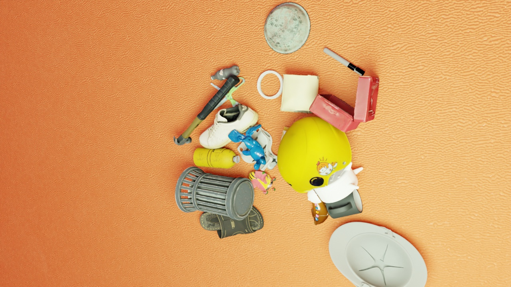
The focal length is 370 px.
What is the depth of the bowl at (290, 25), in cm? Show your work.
Opposite edges: (287, 2), (287, 53)
True size across the view ~ 15.9 cm
Apparent size = 53 - 2 = 51 px
Depth = focal length * true size / apparent size = 370 * 15.9 / 51 = 115.4 cm
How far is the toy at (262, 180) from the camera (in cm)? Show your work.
Opposite edges: (248, 174), (275, 189)
True size across the view ~ 10.3 cm
Apparent size = sqrt((275 - 248)**2 + (189 - 174)**2) = 31 px
Depth = focal length * true size / apparent size = 370 * 10.3 / 31 = 122.9 cm
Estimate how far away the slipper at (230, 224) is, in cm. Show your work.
Opposite edges: (201, 226), (263, 219)
True size across the view ~ 22.1 cm
Apparent size = sqrt((263 - 201)**2 + (226 - 219)**2) = 62 px
Depth = focal length * true size / apparent size = 370 * 22.1 / 62 = 131.9 cm
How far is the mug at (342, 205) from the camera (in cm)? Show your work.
Opposite edges: (328, 212), (361, 200)
True size across the view ~ 10.5 cm
Apparent size = sqrt((361 - 328)**2 + (212 - 200)**2) = 35 px
Depth = focal length * true size / apparent size = 370 * 10.5 / 35 = 111.0 cm
